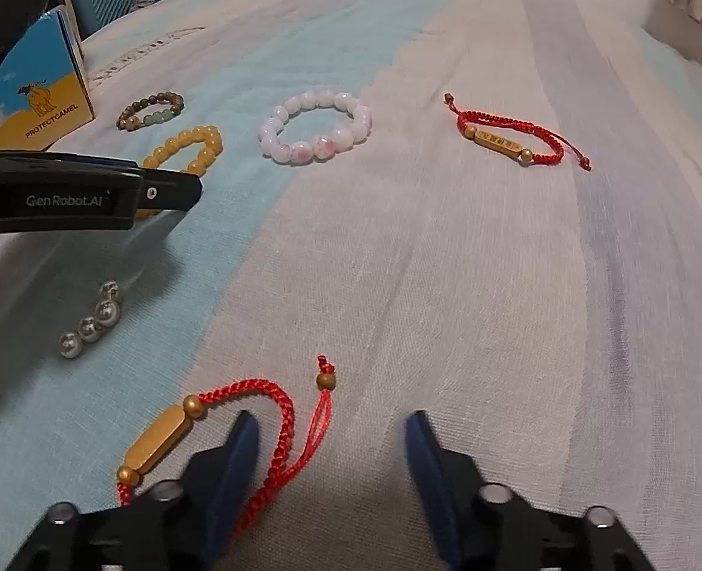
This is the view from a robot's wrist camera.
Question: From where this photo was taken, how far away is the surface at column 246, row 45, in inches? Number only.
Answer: 13.9

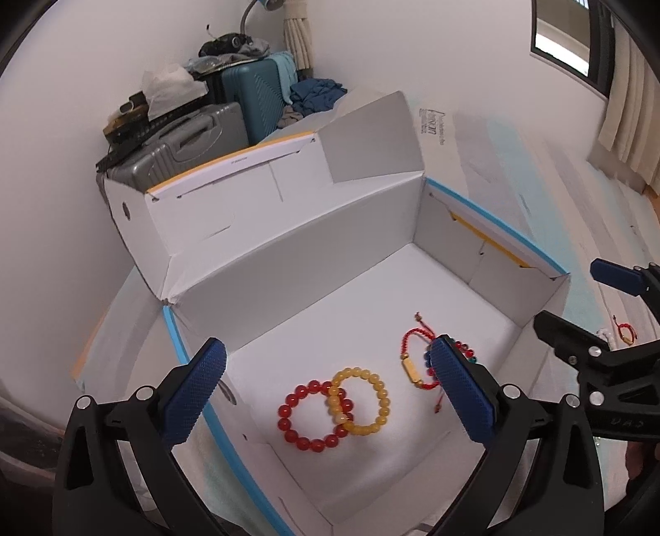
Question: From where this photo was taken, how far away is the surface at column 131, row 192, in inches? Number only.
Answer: 9.0

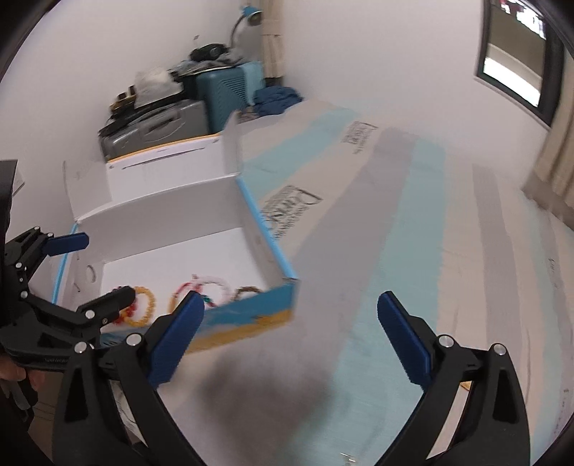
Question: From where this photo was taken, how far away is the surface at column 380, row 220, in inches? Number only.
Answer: 19.5

